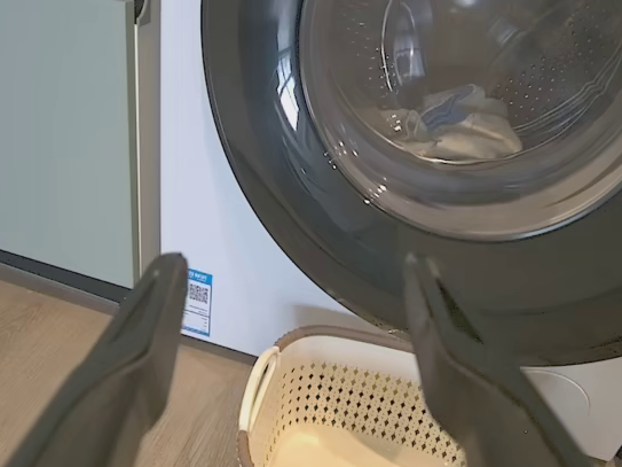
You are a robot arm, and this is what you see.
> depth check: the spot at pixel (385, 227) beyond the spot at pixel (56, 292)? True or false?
False.
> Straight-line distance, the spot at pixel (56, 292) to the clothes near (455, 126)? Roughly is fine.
26 inches.
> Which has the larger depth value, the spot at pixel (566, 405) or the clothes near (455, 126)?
The spot at pixel (566, 405).
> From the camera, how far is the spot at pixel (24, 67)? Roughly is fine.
24 inches.
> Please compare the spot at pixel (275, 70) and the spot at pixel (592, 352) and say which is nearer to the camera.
The spot at pixel (592, 352).
